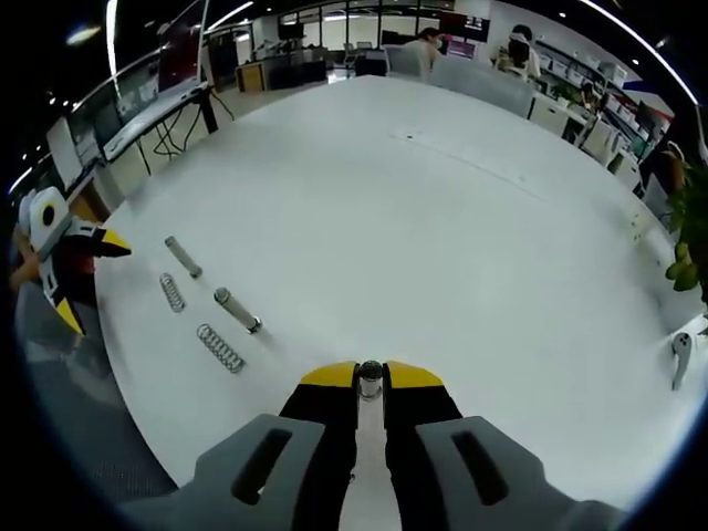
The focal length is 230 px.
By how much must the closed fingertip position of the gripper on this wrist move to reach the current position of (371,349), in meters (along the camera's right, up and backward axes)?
(0.002, -0.006, -0.047)

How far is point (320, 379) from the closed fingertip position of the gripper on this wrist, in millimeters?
45

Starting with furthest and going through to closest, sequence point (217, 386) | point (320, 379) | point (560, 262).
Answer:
1. point (560, 262)
2. point (217, 386)
3. point (320, 379)

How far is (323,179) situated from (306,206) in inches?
2.25

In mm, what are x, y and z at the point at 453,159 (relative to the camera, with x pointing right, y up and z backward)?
(149, 169, -343)

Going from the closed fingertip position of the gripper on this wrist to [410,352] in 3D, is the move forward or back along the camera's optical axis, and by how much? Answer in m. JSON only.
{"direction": "forward", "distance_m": 0.045}

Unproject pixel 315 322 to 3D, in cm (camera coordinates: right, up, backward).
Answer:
(-3.8, -5.0, -18.5)

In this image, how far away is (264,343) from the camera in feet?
0.57

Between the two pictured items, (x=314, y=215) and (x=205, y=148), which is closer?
(x=314, y=215)

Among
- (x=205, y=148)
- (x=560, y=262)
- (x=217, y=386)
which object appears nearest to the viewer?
(x=217, y=386)

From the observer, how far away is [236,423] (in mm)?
131

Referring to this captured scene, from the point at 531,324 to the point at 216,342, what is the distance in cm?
29.0

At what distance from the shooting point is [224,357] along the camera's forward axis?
0.16m

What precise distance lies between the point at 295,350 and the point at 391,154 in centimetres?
31.3

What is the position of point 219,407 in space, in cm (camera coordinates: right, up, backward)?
(-11.7, -11.9, -13.7)

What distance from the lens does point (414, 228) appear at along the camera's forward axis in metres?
0.25

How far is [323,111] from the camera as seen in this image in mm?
486

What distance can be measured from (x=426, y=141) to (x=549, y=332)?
369 millimetres

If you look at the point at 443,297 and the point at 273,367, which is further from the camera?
the point at 443,297

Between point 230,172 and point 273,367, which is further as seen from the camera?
point 230,172

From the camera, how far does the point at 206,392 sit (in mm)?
143

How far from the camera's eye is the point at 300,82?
3.77 metres

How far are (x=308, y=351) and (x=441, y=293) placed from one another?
124 mm

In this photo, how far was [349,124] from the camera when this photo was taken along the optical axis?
1.392 ft

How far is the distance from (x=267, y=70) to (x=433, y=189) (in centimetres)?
533.1

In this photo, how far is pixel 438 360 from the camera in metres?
0.17

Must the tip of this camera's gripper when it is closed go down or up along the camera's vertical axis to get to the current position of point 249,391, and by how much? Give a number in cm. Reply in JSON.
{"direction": "down", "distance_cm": 4.0}
